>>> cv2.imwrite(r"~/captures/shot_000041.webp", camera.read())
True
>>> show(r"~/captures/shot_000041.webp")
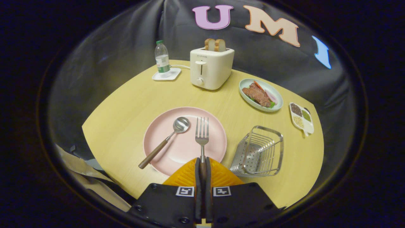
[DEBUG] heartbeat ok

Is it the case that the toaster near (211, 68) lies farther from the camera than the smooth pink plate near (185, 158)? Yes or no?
yes
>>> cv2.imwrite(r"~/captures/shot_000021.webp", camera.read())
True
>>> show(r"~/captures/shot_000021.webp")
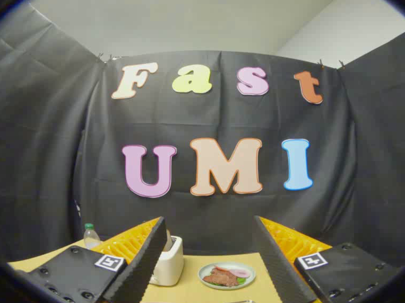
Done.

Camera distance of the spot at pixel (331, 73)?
80.8cm
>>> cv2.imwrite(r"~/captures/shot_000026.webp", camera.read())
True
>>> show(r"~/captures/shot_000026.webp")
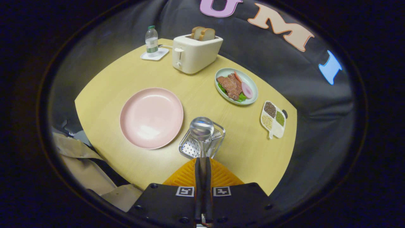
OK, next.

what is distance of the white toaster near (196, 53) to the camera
29.1cm
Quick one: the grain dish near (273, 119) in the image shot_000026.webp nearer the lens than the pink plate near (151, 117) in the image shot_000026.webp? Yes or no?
no
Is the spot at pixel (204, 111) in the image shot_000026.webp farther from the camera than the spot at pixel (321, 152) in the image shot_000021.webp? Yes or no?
no
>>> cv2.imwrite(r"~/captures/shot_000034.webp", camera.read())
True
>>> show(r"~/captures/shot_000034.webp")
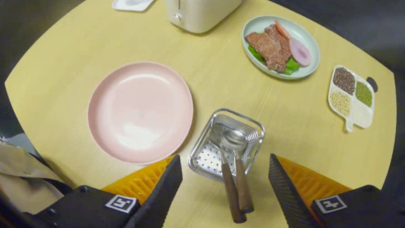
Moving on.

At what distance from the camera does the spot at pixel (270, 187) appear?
31.1cm
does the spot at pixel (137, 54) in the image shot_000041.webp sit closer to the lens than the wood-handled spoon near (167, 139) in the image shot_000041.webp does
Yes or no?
no
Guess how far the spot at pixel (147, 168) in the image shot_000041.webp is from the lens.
22.0cm
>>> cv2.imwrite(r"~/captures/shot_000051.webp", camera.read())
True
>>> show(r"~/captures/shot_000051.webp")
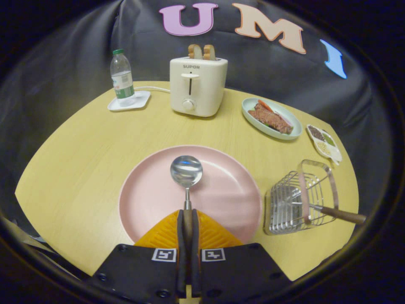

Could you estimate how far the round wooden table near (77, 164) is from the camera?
22.6cm
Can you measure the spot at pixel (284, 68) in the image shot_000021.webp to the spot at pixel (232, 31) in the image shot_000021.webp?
120.7cm
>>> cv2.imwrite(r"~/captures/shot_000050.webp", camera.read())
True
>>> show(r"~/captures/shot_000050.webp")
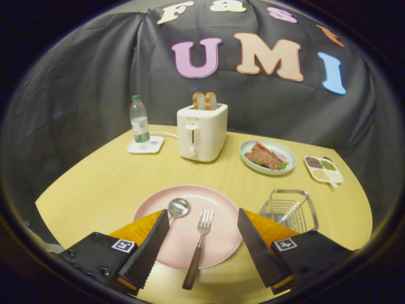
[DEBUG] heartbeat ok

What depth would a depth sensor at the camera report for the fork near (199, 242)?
20.5cm
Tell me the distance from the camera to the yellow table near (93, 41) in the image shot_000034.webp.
41.9cm
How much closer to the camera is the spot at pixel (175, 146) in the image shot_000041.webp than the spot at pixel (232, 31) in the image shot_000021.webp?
124.4cm
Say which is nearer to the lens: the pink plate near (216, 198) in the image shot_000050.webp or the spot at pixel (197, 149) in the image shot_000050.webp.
the pink plate near (216, 198) in the image shot_000050.webp
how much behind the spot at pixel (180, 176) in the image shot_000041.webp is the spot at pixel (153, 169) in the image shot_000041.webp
13.1cm
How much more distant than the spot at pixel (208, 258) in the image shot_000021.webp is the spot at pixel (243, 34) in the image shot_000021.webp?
89.7cm
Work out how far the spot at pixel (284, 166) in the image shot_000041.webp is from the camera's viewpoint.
21.5cm
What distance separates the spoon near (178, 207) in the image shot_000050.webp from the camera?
27.4cm
